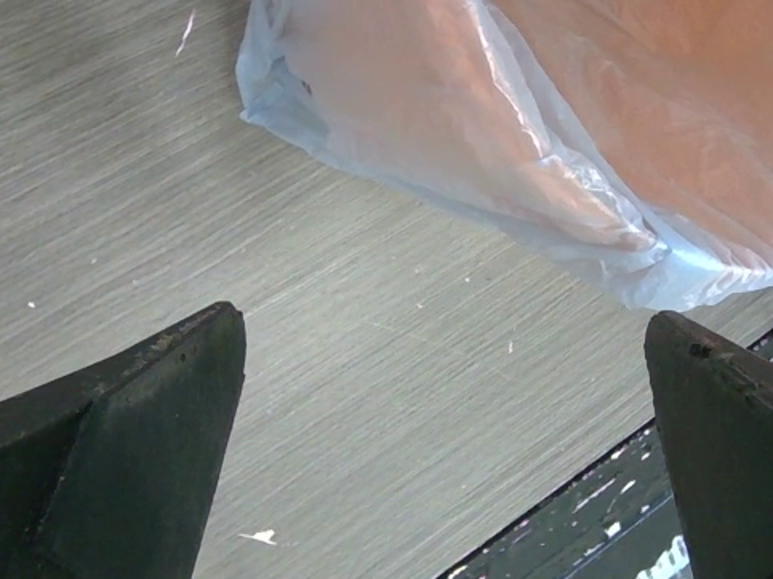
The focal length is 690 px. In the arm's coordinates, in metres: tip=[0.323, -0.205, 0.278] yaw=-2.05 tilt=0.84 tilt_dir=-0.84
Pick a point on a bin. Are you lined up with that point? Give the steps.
Bin: pixel (757, 115)
Going straight down, the gripper lands at: (278, 221)
Gap right in the image ≈ 0.176 m
Gap up in the image ≈ 0.053 m
Image right, in the arm's axes = (cos(yaw), sin(yaw)) = (cos(-2.05), sin(-2.05)) = (-0.461, -0.887)
Image up, in the arm's axes = (-sin(yaw), cos(yaw)) = (0.887, -0.461)
Move = gap right × image right + gap up × image up = 0.176 × (-0.461, -0.887) + 0.053 × (0.887, -0.461) = (-0.034, -0.181) m
Goal = tip + move = (0.323, -0.205) + (-0.034, -0.181) = (0.289, -0.386) m
Length of the move = √((-0.034)² + (-0.181)²) = 0.184 m
Lined up (within 0.02 m)? 0.184 ≥ 0.02, so no
